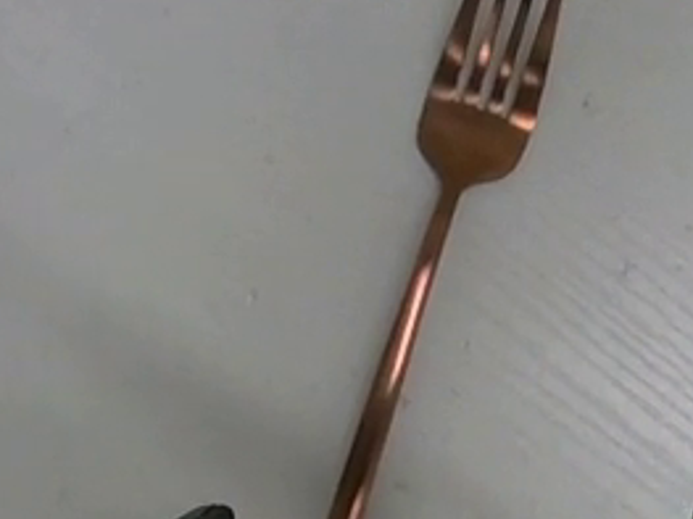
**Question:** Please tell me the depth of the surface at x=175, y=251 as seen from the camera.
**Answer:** 26cm

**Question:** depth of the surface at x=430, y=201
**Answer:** 25cm

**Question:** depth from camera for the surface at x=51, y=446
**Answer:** 25cm

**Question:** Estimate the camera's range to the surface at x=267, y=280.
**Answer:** 26cm

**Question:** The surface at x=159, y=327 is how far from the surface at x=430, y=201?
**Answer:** 7cm

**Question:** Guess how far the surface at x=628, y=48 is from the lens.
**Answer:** 26cm

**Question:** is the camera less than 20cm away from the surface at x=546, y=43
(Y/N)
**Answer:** N

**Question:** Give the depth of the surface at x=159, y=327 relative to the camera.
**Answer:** 26cm

